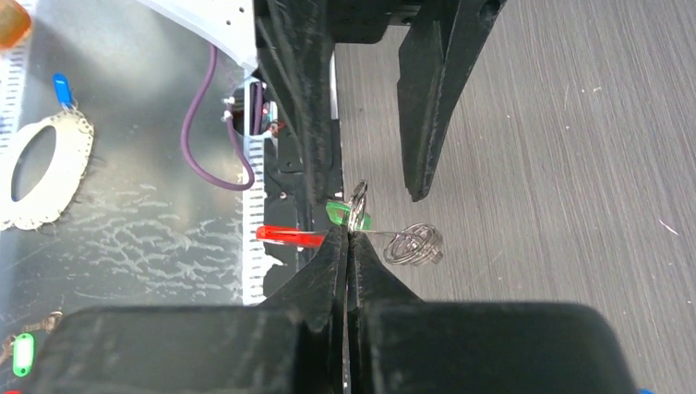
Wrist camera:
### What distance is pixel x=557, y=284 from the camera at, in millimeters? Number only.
447

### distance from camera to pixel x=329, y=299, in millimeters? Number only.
83

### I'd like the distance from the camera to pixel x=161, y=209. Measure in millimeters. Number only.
519

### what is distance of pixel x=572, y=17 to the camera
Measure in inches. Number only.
20.7

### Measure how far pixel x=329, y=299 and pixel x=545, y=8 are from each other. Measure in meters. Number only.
0.595

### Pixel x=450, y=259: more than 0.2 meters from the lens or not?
yes

